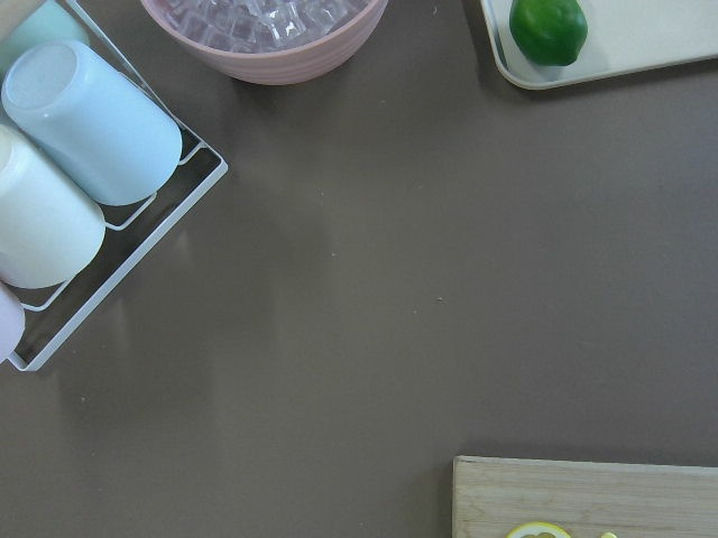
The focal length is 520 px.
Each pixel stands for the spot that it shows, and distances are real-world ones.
<question>Say how far the point at (20, 353) is from the point at (512, 183). A rough figure will do.</question>
<answer>~42cm.</answer>
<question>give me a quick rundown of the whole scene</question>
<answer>A brown-grey surface seen from above, mostly empty in the middle. A rack of pastel cups is on the left, with a pink bowl of clear ice cubes at the top and a green lime on a pale tray at the top right. A wooden board with a cut yellow citrus slice is partly in view at the bottom right.</answer>
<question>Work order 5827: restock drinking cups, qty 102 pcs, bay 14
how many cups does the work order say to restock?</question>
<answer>102 pcs</answer>
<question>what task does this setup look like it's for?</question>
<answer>Probably making iced citrus drinks</answer>
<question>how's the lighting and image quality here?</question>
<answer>The light is soft and a bit dim, and the picture is clear enough to make out the objects.</answer>
